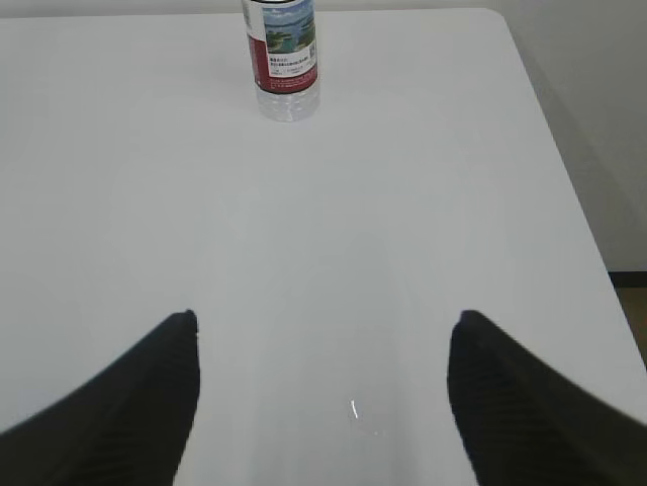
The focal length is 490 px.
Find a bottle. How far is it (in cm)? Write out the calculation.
Location: (279, 24)
Opposite edges: (252, 61), (317, 57)
Size in pixels = √((317 − 252)² + (61 − 57)²) = 65 px
True size ≈ 5.9 cm
Distance = focal length × true size / size in pixels = 490 × 5.9 / 65 = 44.5 cm
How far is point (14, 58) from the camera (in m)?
0.56
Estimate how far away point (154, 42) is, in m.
0.58
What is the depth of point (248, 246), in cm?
40.4
